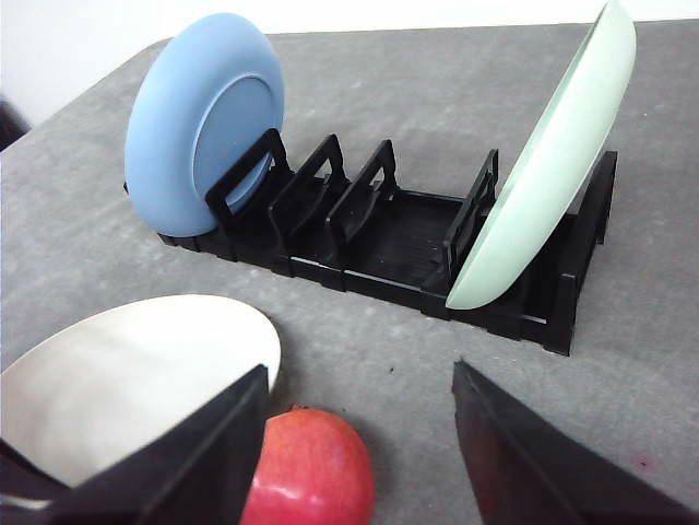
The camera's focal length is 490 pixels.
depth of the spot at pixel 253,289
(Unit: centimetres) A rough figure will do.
44 centimetres

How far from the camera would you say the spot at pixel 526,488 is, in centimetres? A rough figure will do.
8 centimetres

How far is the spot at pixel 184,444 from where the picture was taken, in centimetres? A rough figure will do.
9 centimetres

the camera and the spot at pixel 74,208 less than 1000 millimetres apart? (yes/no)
Yes

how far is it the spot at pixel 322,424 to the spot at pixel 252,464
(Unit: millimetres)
162 millimetres

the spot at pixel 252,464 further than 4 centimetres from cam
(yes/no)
Yes

